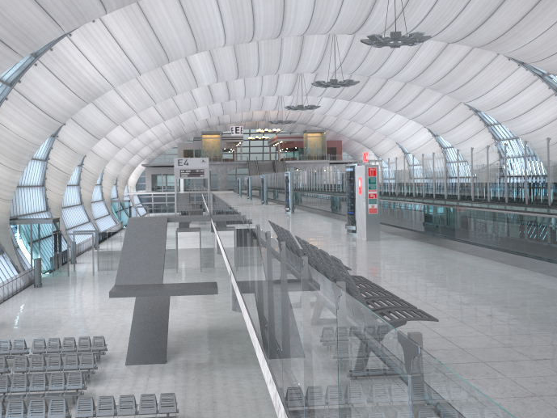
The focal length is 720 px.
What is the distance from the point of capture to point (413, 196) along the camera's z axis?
22.6 m

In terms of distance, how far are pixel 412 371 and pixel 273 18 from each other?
45.4 metres

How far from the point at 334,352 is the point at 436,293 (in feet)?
21.7

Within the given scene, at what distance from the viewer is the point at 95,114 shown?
6183 cm

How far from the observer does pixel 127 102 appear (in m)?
62.7

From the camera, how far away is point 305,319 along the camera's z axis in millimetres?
3689

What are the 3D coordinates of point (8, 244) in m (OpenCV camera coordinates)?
(-17.79, 2.34, 47.07)

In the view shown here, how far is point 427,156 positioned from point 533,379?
16397 mm

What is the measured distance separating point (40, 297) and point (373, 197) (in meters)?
29.5

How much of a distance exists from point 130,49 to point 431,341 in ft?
132

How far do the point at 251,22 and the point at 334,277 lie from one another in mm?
41262

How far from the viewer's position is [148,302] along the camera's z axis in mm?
29955

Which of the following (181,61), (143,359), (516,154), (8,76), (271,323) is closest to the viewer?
(271,323)

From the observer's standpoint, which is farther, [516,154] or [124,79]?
[124,79]

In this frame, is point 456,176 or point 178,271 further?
point 178,271

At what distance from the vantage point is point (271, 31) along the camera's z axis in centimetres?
4784

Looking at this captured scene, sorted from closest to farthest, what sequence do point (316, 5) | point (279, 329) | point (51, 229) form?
point (279, 329), point (316, 5), point (51, 229)

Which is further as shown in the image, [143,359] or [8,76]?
[8,76]

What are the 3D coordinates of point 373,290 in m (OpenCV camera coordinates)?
(0.86, 0.74, 6.55)

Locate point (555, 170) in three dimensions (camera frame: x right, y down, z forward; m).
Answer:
(5.26, -0.74, 13.69)

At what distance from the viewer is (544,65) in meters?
51.8

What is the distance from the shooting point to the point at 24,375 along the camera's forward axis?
21.5 metres

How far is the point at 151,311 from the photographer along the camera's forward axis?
2928 cm
